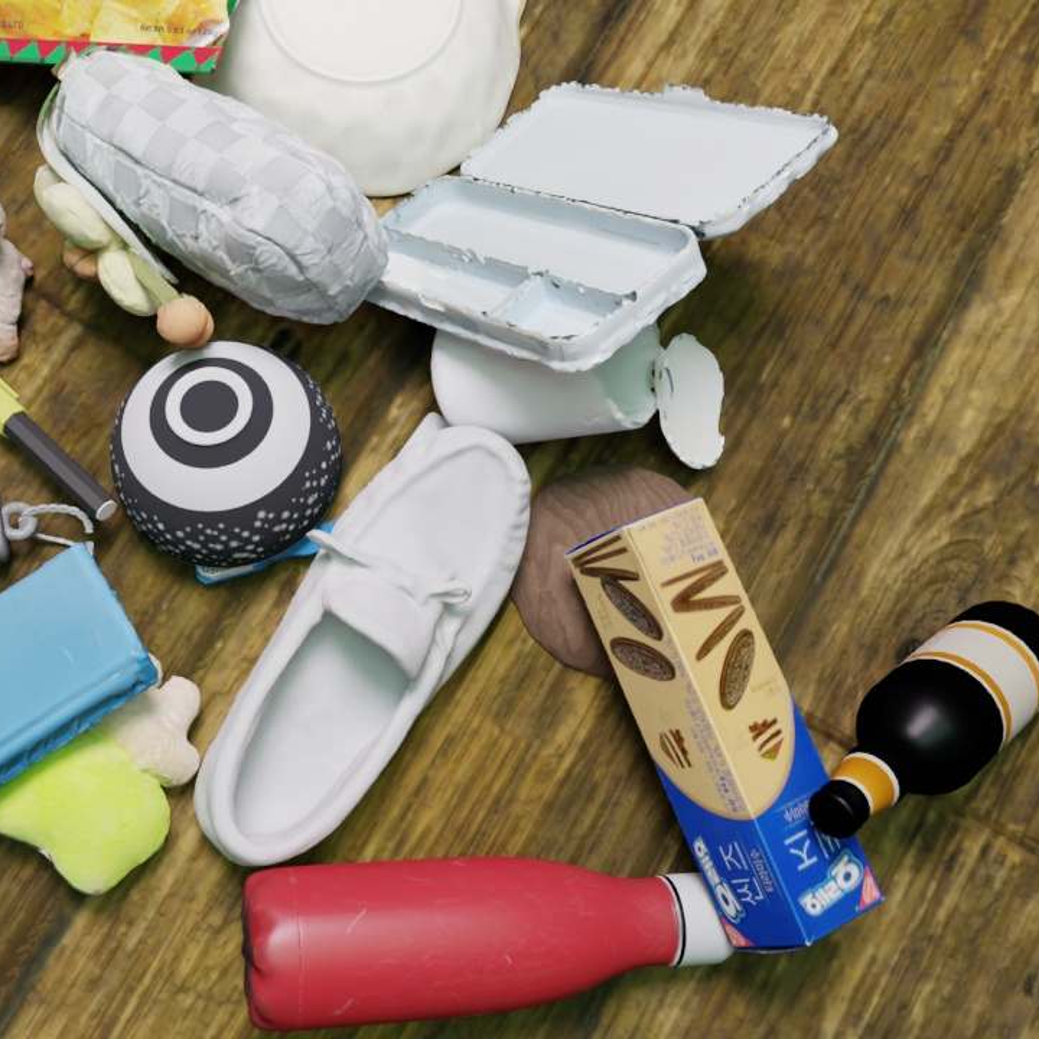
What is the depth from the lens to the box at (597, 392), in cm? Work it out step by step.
Edges: (429, 363), (722, 403)
Physical size across the view: about 15.6 cm
Apparent size = sqrt((722 - 429)^2 + (403 - 363)^2) = 296 px
Focal length: about 1320 px
Distance from the camera = focal length * physical size / apparent size = 1320 * 15.6 / 296 = 69.6 cm
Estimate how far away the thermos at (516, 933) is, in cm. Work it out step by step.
Edges: (243, 955), (724, 930)
Physical size across the view: about 23.0 cm
Apparent size = sqrt((724 - 243)^2 + (955 - 930)^2) = 482 px
Distance from the camera = focal length * physical size / apparent size = 1320 * 23.0 / 482 = 63.0 cm
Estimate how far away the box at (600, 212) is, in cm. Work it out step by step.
Edges: (368, 298), (834, 129)
Physical size across the view: about 24.9 cm
Apparent size = sqrt((834 - 368)^2 + (298 - 129)^2) = 496 px
Distance from the camera = focal length * physical size / apparent size = 1320 * 24.9 / 496 = 66.3 cm
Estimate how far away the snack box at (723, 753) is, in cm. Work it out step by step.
Edges: (628, 521), (815, 943)
Physical size across the view: about 21.8 cm
Apparent size = sqrt((815 - 628)^2 + (943 - 521)^2) = 462 px
Distance from the camera = focal length * physical size / apparent size = 1320 * 21.8 / 462 = 62.3 cm
